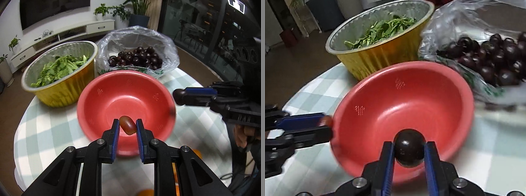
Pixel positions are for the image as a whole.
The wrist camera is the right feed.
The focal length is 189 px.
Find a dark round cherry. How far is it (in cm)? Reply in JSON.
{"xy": [409, 147], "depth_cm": 11.9}
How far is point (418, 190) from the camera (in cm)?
21.2
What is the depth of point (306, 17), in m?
2.391
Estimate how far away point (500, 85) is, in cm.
24.7
